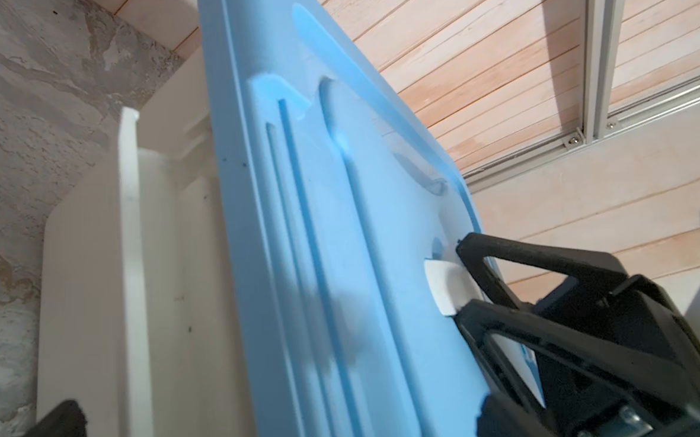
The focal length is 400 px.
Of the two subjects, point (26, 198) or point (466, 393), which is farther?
point (26, 198)

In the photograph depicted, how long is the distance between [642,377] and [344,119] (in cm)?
14.6

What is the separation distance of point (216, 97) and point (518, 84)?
65.4 centimetres

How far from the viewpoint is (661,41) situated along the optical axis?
67.3cm

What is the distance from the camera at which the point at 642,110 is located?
0.82 m

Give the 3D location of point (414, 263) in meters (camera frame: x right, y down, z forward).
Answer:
(0.024, 0.016, 0.169)

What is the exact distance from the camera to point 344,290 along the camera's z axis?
0.11m

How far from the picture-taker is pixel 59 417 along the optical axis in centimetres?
7.9

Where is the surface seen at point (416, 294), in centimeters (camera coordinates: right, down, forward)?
(2.3, 2.6, 15.8)

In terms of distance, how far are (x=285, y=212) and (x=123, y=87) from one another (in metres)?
0.27

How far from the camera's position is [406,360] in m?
0.13

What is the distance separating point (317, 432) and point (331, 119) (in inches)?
3.83

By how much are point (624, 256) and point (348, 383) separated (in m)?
0.89

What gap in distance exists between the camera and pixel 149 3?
312 mm

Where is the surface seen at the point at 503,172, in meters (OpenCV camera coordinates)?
(0.315, -0.096, 0.913)

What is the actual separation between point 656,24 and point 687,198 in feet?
1.06

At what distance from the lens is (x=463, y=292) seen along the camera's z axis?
0.22 m

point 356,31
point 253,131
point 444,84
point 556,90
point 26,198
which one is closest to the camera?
point 253,131

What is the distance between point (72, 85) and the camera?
246 mm

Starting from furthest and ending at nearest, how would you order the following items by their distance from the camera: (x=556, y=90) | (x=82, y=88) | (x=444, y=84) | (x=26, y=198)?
(x=556, y=90) > (x=444, y=84) > (x=82, y=88) > (x=26, y=198)

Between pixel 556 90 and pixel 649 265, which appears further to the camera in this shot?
pixel 649 265

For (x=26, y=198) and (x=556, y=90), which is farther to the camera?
(x=556, y=90)

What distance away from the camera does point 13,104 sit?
0.673ft
